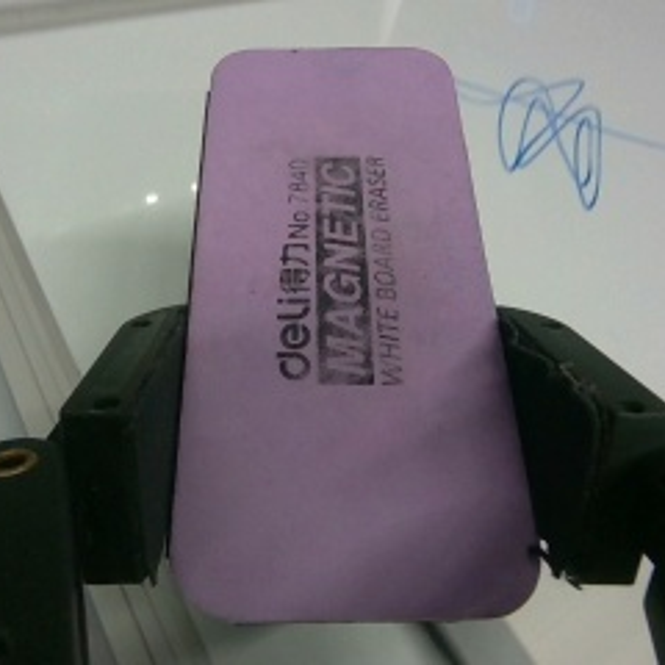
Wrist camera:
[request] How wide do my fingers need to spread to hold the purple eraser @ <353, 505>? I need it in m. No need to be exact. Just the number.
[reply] 0.05
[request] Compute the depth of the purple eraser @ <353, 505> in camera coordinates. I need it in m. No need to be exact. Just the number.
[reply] 0.08
